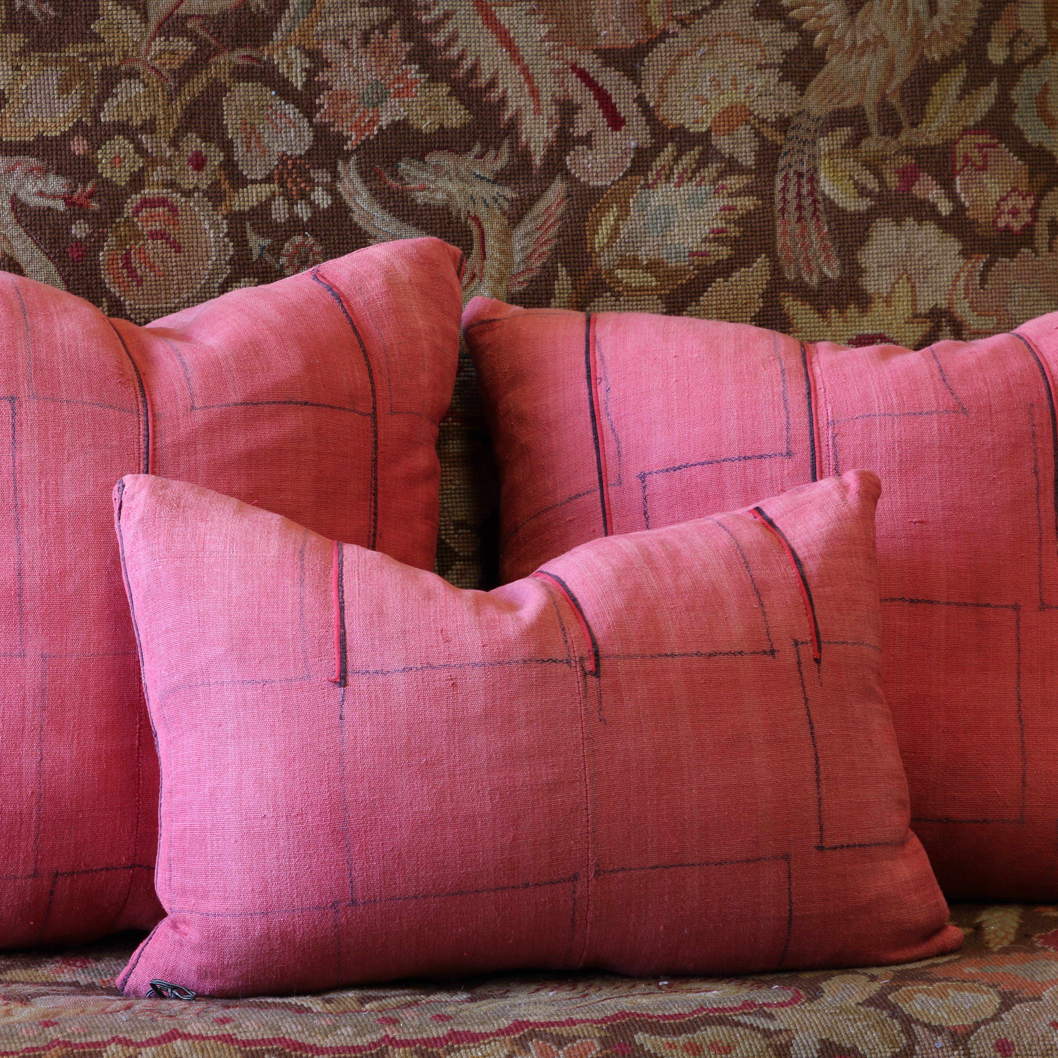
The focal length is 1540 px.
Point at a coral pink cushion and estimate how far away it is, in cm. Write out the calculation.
Position in the image: (522, 751)
Edges: (160, 739), (896, 764)
Size in the image = √((896 - 160)² + (764 - 739)²) = 736 px
Physical size ≈ 45.0 cm
Depth = focal length × physical size / size in the image = 1540 × 45.0 / 736 = 94.2 cm
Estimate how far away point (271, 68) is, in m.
1.260
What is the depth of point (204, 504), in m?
0.980
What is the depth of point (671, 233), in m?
1.300
